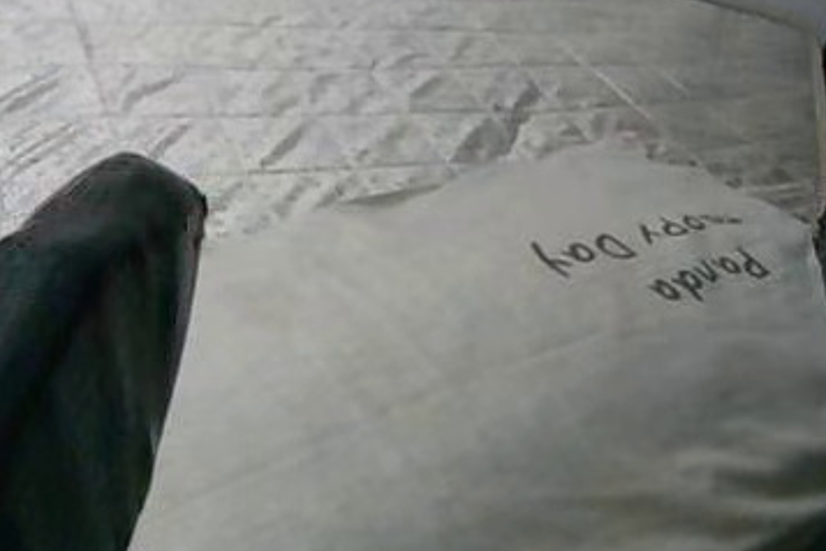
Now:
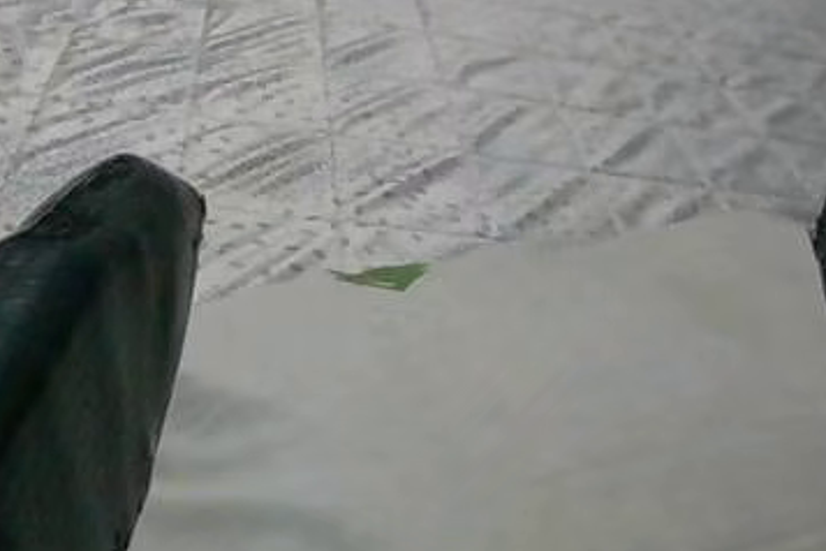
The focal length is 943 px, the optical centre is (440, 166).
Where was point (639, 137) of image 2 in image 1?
[294, 133]
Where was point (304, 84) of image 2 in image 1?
out of view
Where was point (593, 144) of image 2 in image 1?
[251, 148]
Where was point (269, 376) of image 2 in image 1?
out of view
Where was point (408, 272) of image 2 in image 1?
hidden
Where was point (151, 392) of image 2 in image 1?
on the gripper
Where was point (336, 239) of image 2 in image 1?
hidden
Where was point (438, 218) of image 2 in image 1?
hidden
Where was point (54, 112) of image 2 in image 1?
out of view
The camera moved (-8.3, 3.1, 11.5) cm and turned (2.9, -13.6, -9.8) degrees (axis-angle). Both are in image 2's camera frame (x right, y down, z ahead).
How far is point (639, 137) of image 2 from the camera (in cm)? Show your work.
In image 1: (294, 133)
Lens distortion: small
Without the rotation = (294, 133) rotated by (-2.9, 13.6, 9.8) degrees = (522, 176)
Parallax in x = 522 - 639 = -117 px
Pixels from centre = 522 - 440 = 82 px
Depth = (focal length * move right - pixels from centre * move ahead) / parallax = (943 * (-8.3) - 82 * 11.5) / (-117) = (-7826.9 - 943) / (-117) = -8769.9 / (-117) = 75.0 cm
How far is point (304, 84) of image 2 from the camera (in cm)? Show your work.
In image 1: out of view, so can't triangulate
Depth by eye: about 69.8 cm
